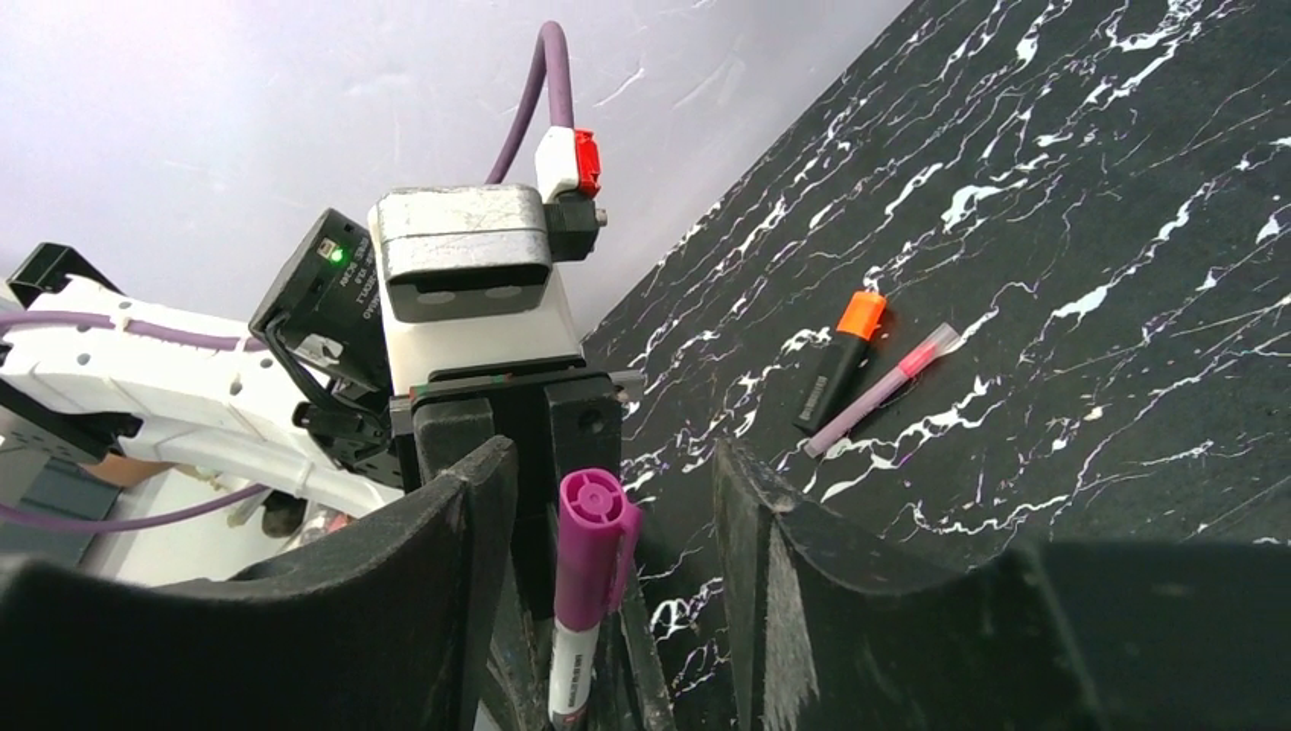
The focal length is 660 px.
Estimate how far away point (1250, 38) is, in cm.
36.8
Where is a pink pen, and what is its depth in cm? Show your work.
Location: (943, 338)
Endpoints: (805, 450), (953, 331)
Size in the image = √((953 − 805)² + (450 − 331)²) = 190 px
Real size ≈ 11.8 cm
Distance = focal length × real size / size in the image = 660 × 11.8 / 190 = 41.0 cm
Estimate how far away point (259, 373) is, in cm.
33.8
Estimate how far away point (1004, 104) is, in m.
0.47
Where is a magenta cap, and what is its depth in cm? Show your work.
Location: (599, 529)
Endpoints: (558, 549), (634, 552)
Size in the image = √((634 − 558)² + (552 − 549)²) = 76 px
Real size ≈ 1.4 cm
Distance = focal length × real size / size in the image = 660 × 1.4 / 76 = 12.2 cm
